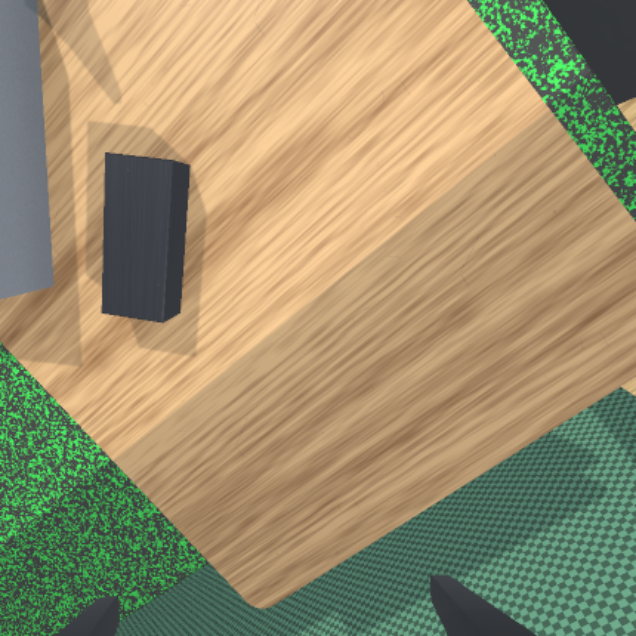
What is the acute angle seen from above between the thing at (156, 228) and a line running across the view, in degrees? 82°
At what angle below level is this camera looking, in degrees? 78°
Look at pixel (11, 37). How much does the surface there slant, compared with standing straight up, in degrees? 0°
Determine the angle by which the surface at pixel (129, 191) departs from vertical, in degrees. 90°
